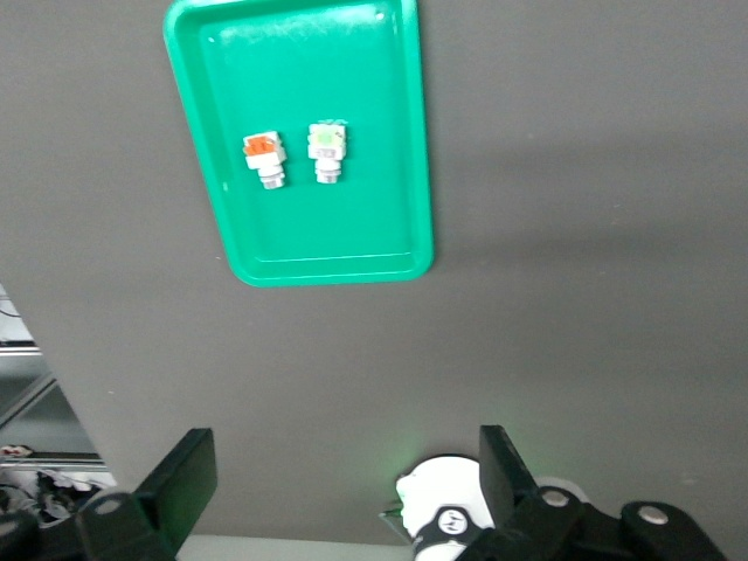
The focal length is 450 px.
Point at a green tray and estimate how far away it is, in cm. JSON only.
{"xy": [261, 64], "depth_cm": 50.2}
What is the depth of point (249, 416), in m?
0.768
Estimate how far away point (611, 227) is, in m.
0.535
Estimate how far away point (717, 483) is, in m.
0.703
